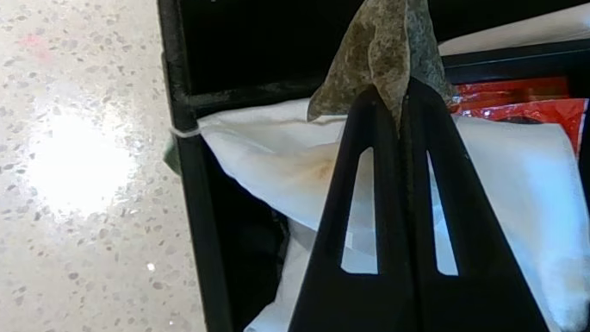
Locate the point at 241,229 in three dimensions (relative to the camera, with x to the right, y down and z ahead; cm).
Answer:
(-1.7, 2.1, 19.3)

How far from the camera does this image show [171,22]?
18.0cm

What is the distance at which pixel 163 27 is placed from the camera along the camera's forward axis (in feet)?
0.59

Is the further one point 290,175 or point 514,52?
point 514,52

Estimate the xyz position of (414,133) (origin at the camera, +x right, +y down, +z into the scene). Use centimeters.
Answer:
(2.4, -0.6, 10.6)

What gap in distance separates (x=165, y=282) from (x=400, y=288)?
182 millimetres

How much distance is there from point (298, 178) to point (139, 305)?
0.13 metres

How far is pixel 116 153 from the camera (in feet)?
0.84

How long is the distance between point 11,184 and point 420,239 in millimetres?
214

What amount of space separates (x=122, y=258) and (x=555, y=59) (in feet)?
0.63

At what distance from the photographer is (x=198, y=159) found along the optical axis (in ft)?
0.60

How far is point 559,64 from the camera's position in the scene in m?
0.20

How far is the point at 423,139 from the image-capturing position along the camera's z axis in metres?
0.10

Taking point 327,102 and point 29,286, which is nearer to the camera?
point 327,102

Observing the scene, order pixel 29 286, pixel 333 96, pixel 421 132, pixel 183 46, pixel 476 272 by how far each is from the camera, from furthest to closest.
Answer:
1. pixel 29 286
2. pixel 183 46
3. pixel 333 96
4. pixel 421 132
5. pixel 476 272

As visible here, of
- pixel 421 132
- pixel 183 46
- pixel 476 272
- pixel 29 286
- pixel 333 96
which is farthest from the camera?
pixel 29 286

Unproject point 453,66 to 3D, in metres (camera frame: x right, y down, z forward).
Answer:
(0.057, -0.035, 0.192)

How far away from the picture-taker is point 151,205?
0.825 feet

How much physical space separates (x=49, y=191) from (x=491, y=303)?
218 mm

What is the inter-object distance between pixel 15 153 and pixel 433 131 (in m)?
0.21

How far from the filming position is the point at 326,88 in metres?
0.14

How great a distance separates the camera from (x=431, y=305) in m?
0.08

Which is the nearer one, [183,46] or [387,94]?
[387,94]
